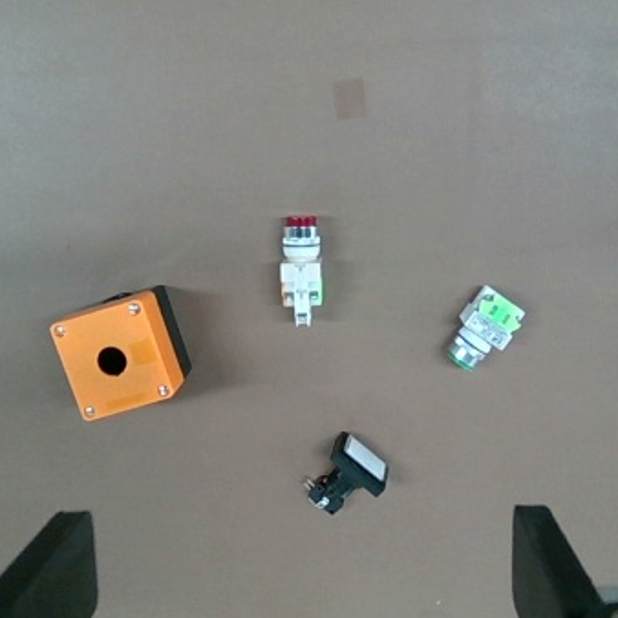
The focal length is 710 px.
<question>For the next grasp on the orange box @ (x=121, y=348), shift left or shift right? Use a full sentence.</question>
<answer>To center on the orange box, the arm must translate left.</answer>
<question>How far must you still advance to be level with the orange box? (in mm) No need to be exact. Use a full sentence.</question>
<answer>The along-axis distance from the fingertips to the orange box works out to 347 mm.</answer>
